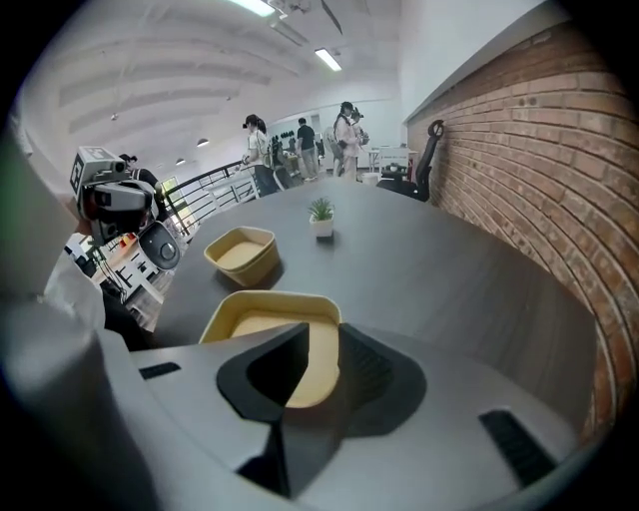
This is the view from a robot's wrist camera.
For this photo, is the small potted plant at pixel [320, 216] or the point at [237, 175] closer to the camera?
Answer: small potted plant at pixel [320, 216]
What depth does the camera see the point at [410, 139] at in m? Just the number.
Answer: 2.73
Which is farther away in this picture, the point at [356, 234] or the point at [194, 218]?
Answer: point at [194, 218]
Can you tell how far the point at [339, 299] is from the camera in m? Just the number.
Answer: 0.22
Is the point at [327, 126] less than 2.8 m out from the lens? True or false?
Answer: False
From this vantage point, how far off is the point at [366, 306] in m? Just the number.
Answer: 0.20
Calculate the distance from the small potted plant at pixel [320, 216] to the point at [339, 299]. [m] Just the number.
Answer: 0.19
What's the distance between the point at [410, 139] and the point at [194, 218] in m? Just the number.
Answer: 5.35
